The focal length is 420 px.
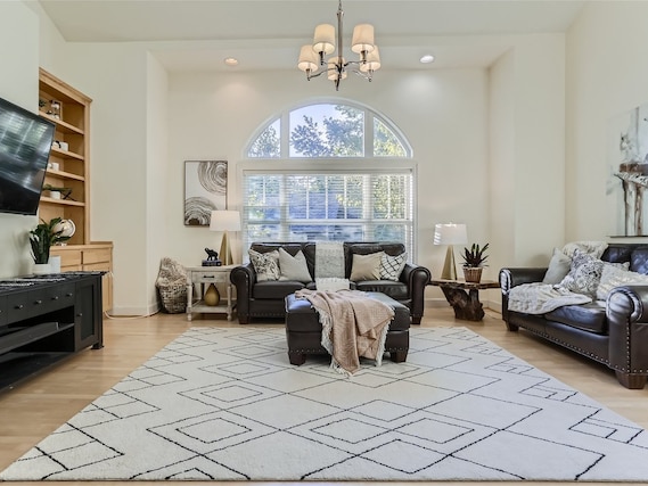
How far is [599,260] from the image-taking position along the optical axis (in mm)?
3964

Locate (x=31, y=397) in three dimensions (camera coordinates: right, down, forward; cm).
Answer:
(-183, 97, 255)

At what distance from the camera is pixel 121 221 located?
16.9ft

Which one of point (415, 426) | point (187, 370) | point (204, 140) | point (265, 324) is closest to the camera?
point (415, 426)

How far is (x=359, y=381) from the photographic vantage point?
2.85 m

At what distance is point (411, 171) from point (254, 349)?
3580 millimetres

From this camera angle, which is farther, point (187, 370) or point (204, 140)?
point (204, 140)

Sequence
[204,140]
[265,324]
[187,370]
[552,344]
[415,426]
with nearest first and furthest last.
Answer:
[415,426]
[187,370]
[552,344]
[265,324]
[204,140]

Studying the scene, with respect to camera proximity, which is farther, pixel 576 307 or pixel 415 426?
pixel 576 307

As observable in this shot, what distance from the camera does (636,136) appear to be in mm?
4052

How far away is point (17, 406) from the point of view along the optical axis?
240 cm

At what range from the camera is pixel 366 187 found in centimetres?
602

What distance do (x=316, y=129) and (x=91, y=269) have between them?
3.49 m

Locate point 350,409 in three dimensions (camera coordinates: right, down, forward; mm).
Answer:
(146, 940, 2370)

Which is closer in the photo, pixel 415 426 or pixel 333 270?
pixel 415 426

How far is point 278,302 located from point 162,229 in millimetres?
2130

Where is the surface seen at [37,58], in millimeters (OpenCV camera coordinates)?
(-2586, -1661, 3678)

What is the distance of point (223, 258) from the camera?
5.62 meters

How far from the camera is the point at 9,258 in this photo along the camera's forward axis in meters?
3.35

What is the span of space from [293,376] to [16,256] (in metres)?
2.55

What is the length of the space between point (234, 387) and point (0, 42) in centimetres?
326

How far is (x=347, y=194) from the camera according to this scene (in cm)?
601

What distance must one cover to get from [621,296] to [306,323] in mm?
2143
